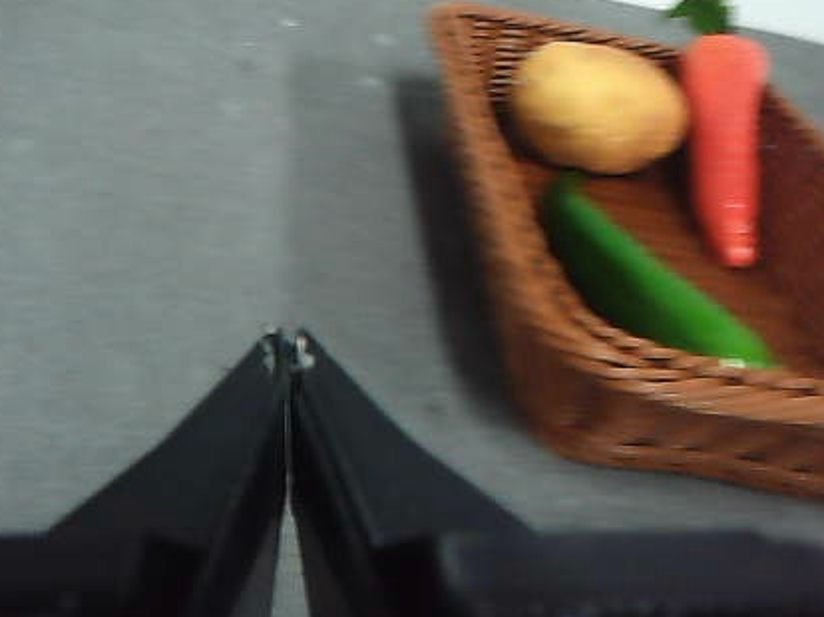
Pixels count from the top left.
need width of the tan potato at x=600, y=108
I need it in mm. Probably around 62 millimetres.
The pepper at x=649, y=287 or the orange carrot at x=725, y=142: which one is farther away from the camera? My answer is the orange carrot.
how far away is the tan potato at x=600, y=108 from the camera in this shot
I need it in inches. It's roughly 16.5 inches from the lens.
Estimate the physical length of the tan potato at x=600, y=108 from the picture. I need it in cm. It's about 9.1 centimetres long.
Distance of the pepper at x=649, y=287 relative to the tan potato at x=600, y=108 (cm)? Approximately 11.6 centimetres.
